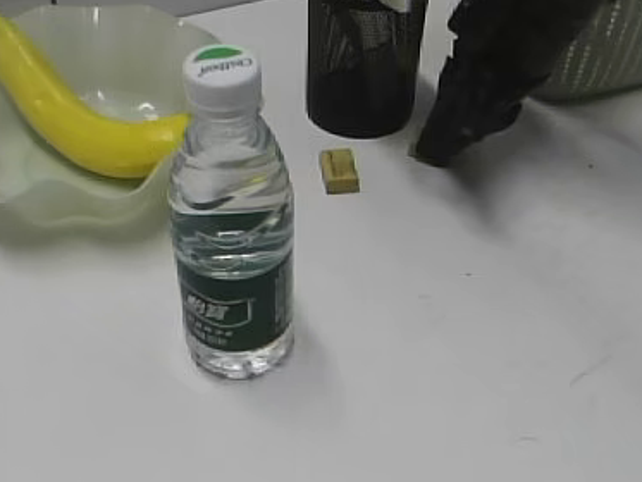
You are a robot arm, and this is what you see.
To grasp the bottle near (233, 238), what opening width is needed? About 5.6 cm across.
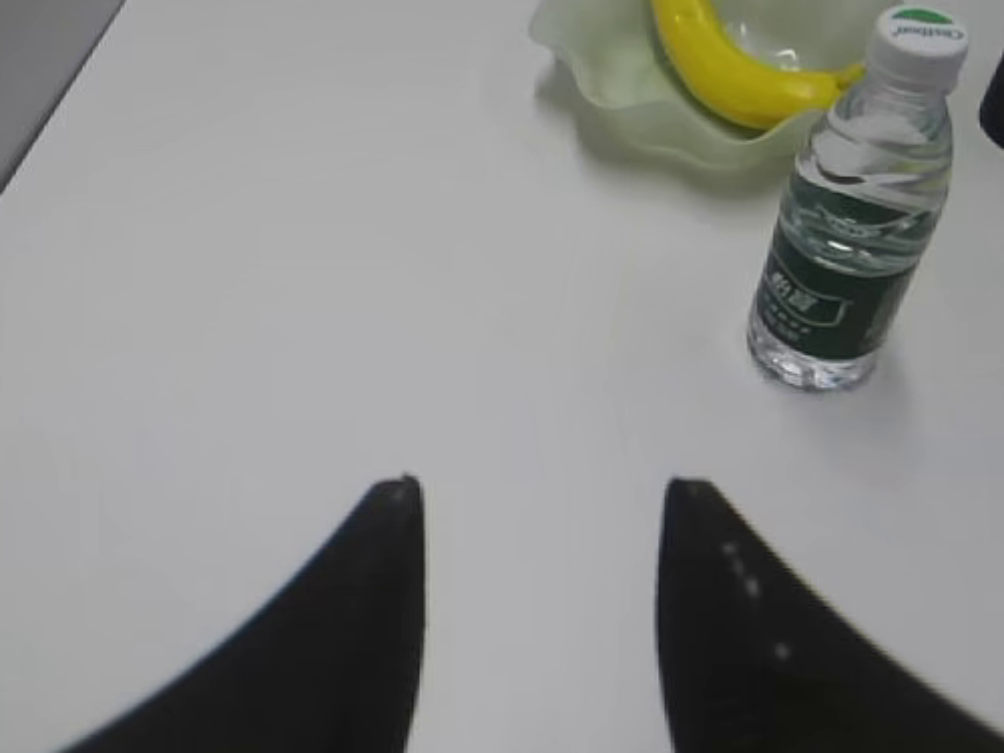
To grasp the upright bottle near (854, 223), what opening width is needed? About 5.7 cm across.
